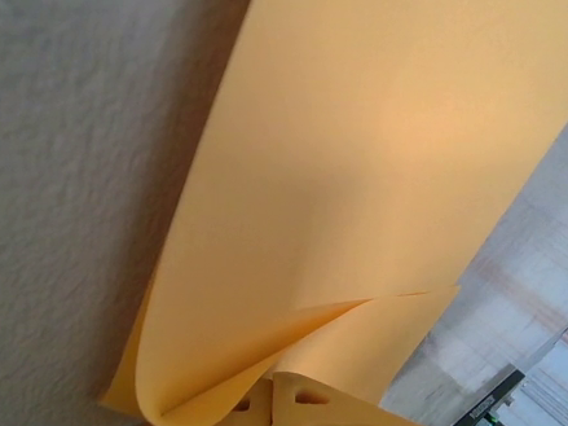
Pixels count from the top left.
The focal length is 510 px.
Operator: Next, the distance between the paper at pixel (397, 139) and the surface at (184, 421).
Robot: 4.9 cm
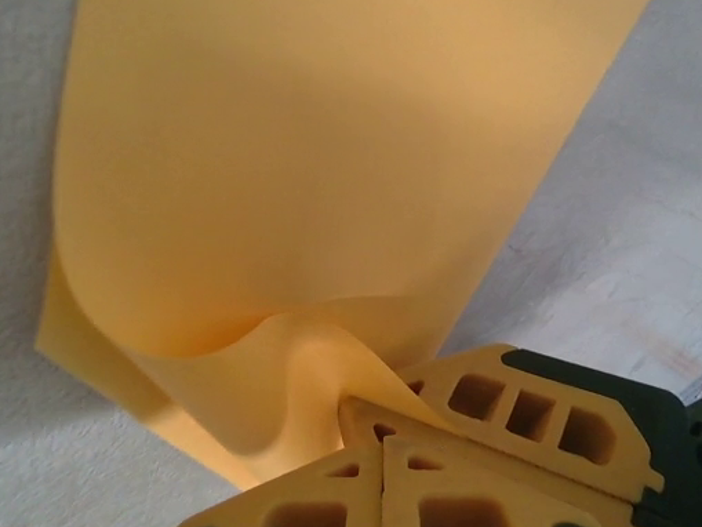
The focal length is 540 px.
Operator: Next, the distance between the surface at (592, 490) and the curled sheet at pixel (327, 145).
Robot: 7.8 cm
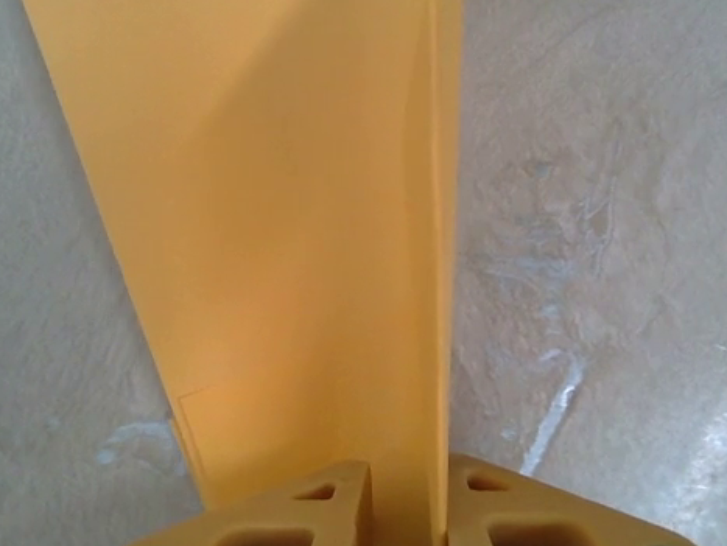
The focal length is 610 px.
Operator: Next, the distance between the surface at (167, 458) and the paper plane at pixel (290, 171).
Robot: 5.2 cm
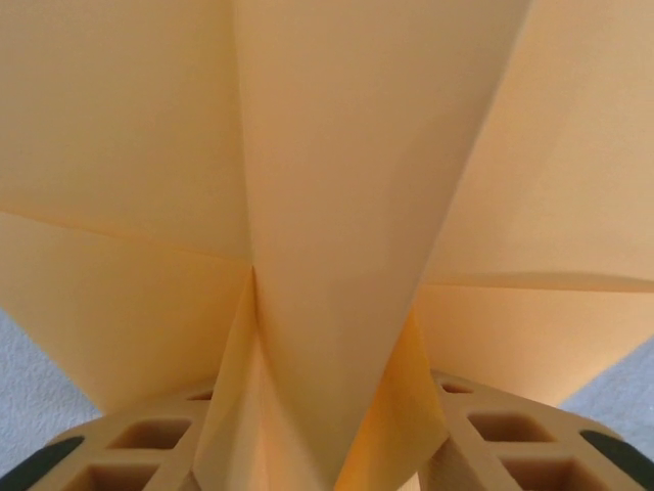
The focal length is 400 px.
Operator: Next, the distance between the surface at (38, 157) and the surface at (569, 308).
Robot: 12.8 cm
